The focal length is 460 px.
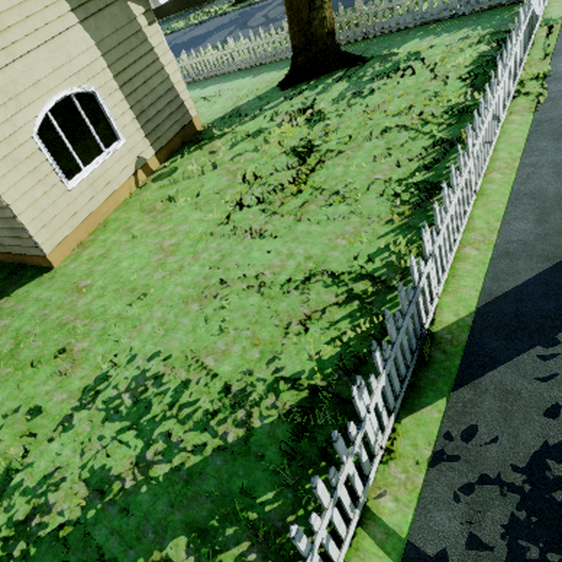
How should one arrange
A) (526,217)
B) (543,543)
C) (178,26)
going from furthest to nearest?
1. (178,26)
2. (526,217)
3. (543,543)

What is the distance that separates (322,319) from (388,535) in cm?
256

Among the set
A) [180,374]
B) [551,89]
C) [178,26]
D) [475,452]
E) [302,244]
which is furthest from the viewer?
[178,26]

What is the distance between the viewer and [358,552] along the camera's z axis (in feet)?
12.9

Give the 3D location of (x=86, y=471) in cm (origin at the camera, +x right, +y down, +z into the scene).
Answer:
(-229, 223, 514)

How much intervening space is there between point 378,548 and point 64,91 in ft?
31.4

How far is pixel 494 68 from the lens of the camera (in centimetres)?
965

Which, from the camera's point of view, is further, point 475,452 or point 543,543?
point 475,452

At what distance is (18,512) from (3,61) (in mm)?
7724

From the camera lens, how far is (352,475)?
3910 millimetres

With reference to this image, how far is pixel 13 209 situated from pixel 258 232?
191 inches

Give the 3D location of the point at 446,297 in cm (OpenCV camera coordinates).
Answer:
(186, 19, 572)

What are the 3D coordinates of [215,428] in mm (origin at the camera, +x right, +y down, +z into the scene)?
(-764, 1646, 5130)

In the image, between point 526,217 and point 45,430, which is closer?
point 45,430

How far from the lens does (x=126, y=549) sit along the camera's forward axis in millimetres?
4343

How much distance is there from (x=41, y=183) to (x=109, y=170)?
177 cm

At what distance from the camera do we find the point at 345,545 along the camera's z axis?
3.88 meters

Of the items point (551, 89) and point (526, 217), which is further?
point (551, 89)

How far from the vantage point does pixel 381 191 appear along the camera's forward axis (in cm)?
762

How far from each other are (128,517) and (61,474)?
1217mm

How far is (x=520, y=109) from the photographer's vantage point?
830 centimetres

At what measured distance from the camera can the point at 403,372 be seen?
4.82 m

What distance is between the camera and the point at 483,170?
23.3ft
